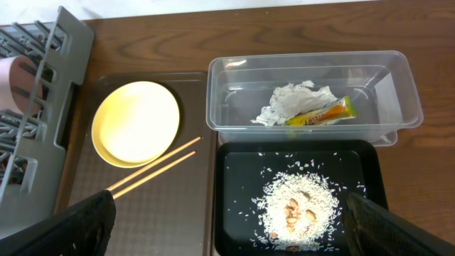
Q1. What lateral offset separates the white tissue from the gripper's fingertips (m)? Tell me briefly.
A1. For the white tissue: 0.129 m to the right.

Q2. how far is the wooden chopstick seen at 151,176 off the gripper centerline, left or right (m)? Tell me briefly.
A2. Just about 0.145 m to the left.

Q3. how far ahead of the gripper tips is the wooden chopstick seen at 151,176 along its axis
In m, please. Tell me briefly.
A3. 0.290 m along the approach axis.

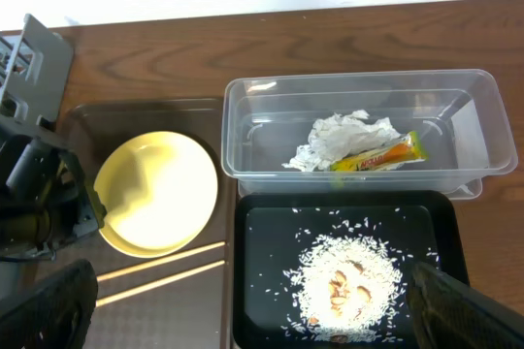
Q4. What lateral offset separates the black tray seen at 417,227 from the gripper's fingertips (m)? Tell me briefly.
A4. For the black tray seen at 417,227: 0.221 m to the right.

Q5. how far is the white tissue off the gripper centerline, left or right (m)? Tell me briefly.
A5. Just about 0.129 m to the right.

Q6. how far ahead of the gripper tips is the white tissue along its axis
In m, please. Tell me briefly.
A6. 0.351 m along the approach axis.

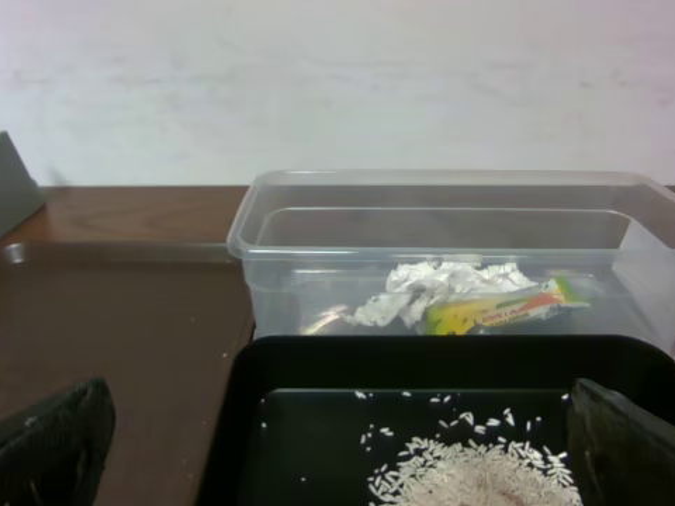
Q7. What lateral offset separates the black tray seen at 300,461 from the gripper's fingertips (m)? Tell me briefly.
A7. For the black tray seen at 300,461: 0.019 m to the left.

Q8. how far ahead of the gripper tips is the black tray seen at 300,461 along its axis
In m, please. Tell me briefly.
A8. 0.118 m along the approach axis.

